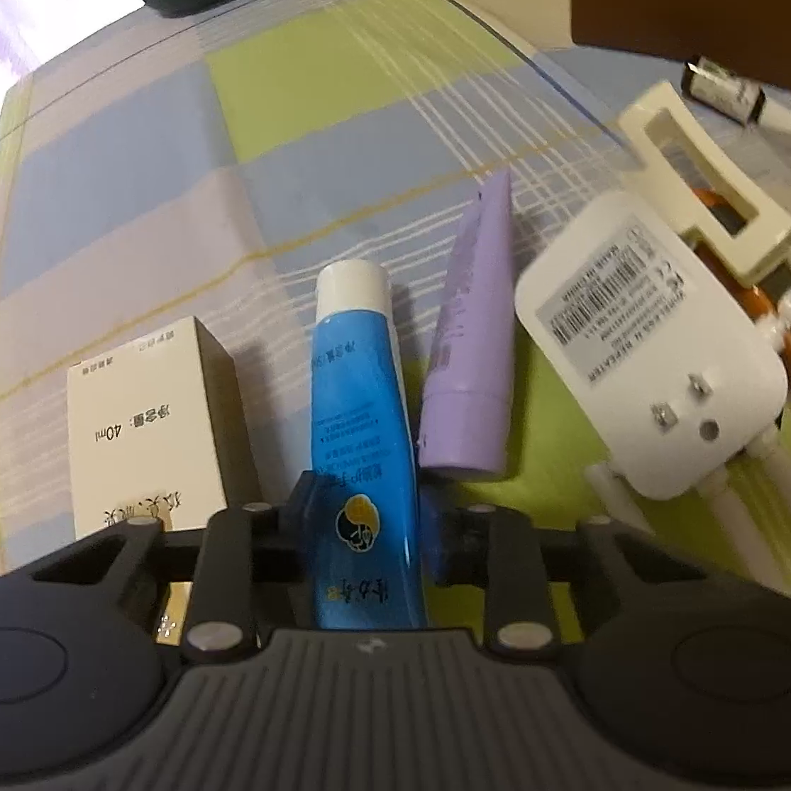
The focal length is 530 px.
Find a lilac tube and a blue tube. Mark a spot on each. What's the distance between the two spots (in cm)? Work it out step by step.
Lilac tube: at (465, 413), depth: about 15.4 cm
Blue tube: at (367, 557), depth: about 15.4 cm
Gap in the image plane: about 5.3 cm
Depth gap = 15.4 - 15.4 = 0.0 cm
Distance = sqrt(gap in the image plane^2 + depth gap^2) = sqrt(5.3^2 + 0.0^2) = 5.3 cm
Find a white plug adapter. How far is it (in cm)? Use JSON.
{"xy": [659, 355], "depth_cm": 13.2}
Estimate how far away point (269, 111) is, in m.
0.28
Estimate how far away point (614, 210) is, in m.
0.14
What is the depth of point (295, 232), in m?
0.23
